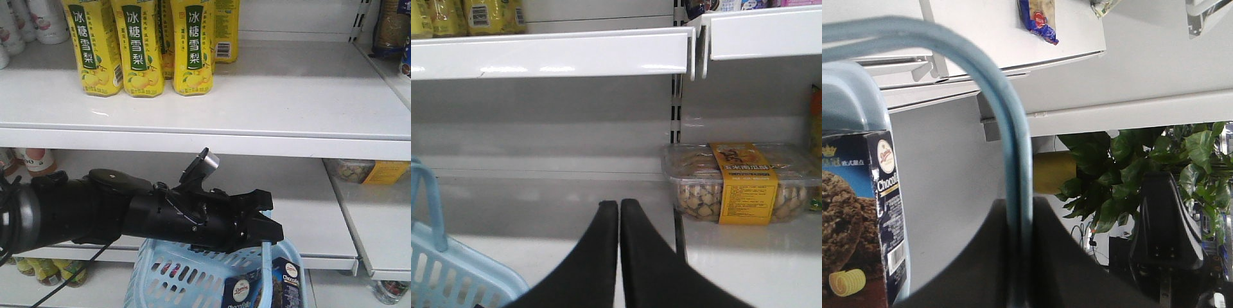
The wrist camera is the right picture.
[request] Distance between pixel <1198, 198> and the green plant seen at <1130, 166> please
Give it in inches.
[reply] About 15.2 inches
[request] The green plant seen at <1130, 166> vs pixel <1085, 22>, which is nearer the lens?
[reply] Pixel <1085, 22>
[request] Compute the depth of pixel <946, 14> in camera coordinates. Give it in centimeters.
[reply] About 44.8 centimeters
